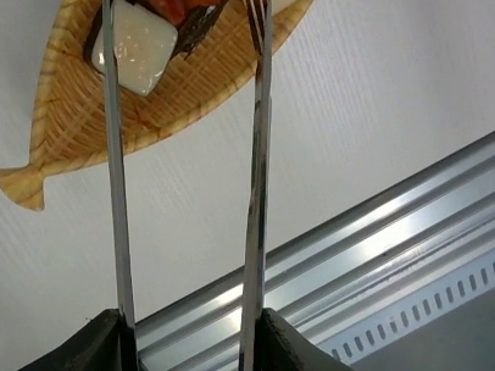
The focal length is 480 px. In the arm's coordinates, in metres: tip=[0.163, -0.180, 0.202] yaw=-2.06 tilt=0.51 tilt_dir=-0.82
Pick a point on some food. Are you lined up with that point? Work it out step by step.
Food: pixel (145, 37)
Spot straight below the gripper: (140, 178)
Gap right in the image ≈ 0.003 m
Gap up in the image ≈ 0.086 m
Image right, in the arm's axes = (cos(yaw), sin(yaw)) = (cos(-2.06), sin(-2.06)) = (-0.470, -0.883)
Image up, in the arm's axes = (-sin(yaw), cos(yaw)) = (0.883, -0.470)
Move = gap right · image right + gap up · image up = 0.003 · (-0.470, -0.883) + 0.086 · (0.883, -0.470) = (0.075, -0.043) m
New position = tip + move = (0.163, -0.180) + (0.075, -0.043) = (0.238, -0.223) m
Distance to move = √(0.075² + (-0.043)²) = 0.086 m
Lined up (within 0.02 m)? 0.086 ≥ 0.02, so no
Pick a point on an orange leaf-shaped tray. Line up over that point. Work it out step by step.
Orange leaf-shaped tray: pixel (70, 116)
Spot straight below the gripper: (140, 178)
Gap right in the image ≈ -0.042 m
Gap up in the image ≈ 0.045 m
Image right, in the arm's axes = (cos(yaw), sin(yaw)) = (cos(-2.06), sin(-2.06)) = (-0.470, -0.883)
Image up, in the arm's axes = (-sin(yaw), cos(yaw)) = (0.883, -0.470)
Move = gap right · image right + gap up · image up = -0.042 · (-0.470, -0.883) + 0.045 · (0.883, -0.470) = (0.059, 0.016) m
New position = tip + move = (0.163, -0.180) + (0.059, 0.016) = (0.222, -0.164) m
Distance to move = √(0.059² + 0.016²) = 0.061 m
Lined up already (within 0.02 m)? 0.061 ≥ 0.02, so no
